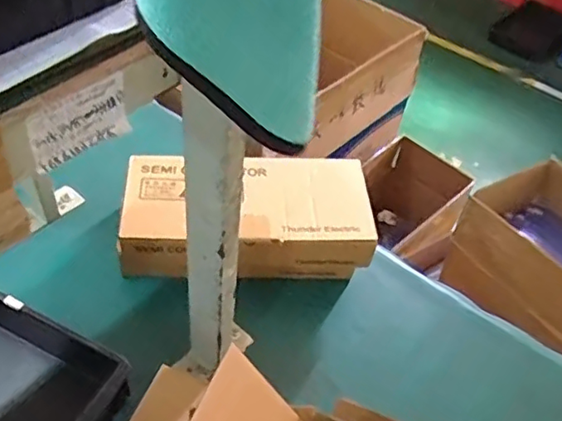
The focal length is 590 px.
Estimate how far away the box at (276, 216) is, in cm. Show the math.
Edge pixels: (120, 216), (373, 220)
Actual span ~ 35.4 cm
Span in pixels = sqrt((373 - 120)**2 + (220 - 216)**2) = 253 px
Depth = focal length * actual span / span in pixels = 590 * 35.4 / 253 = 82.6 cm
